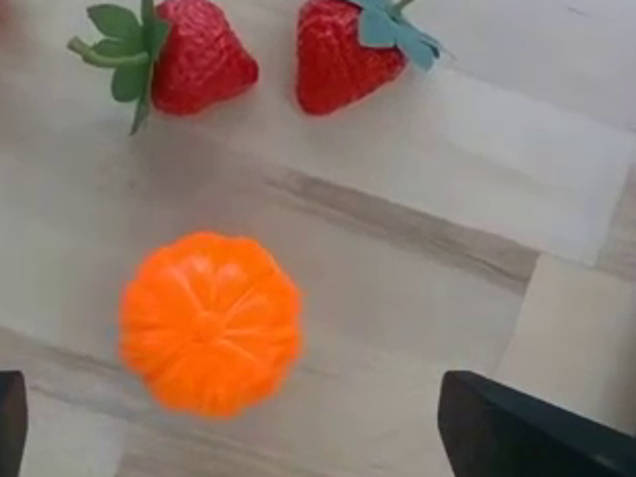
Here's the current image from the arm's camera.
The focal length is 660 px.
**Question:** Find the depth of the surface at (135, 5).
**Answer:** The depth is 20.5 centimetres.

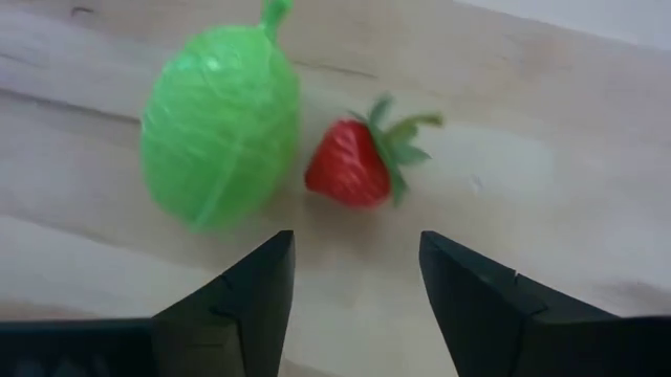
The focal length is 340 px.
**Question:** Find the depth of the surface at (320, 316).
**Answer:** The depth is 14.8 centimetres.

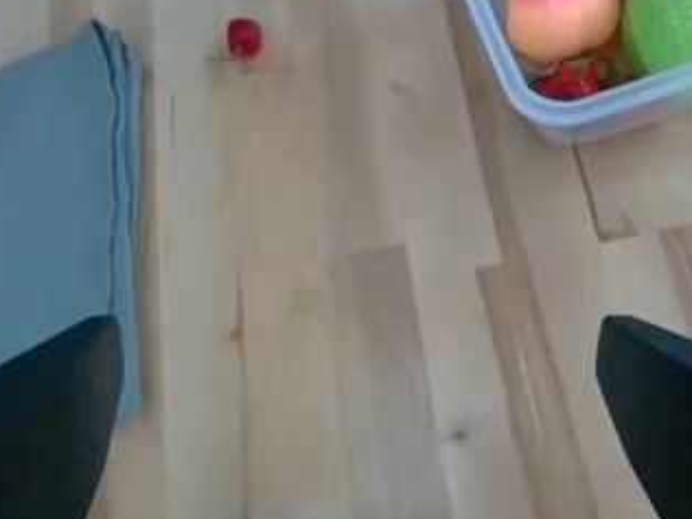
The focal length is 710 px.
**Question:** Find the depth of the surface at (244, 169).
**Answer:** The depth is 38.8 centimetres.

